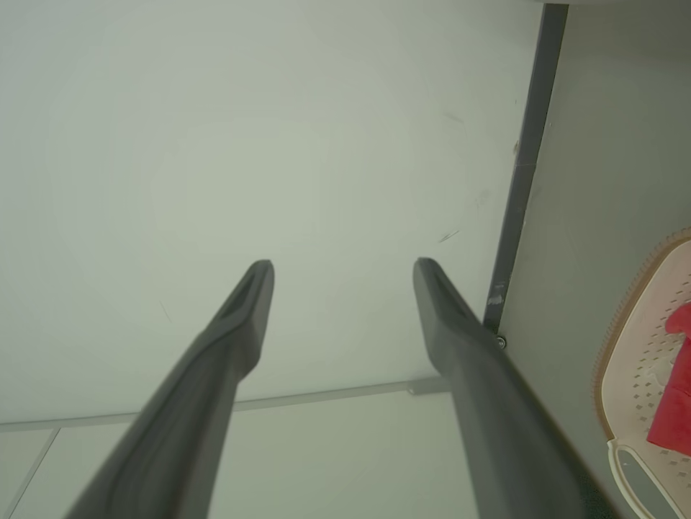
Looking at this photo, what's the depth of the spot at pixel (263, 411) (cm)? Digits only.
98.4

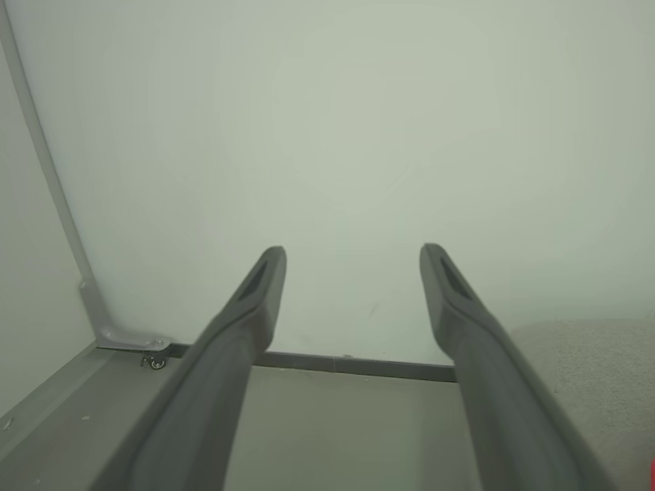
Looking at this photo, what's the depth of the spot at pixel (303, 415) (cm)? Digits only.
73.9

